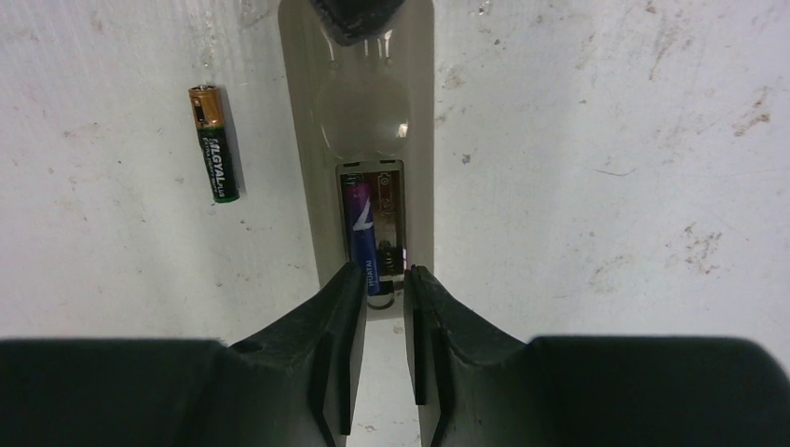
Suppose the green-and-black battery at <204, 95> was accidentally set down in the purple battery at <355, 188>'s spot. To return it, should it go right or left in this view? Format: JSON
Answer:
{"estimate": "left"}
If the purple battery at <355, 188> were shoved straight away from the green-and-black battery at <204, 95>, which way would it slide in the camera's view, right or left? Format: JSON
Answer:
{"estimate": "right"}
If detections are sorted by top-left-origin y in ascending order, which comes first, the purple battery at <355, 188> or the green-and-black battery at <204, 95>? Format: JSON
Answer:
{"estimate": "the green-and-black battery"}
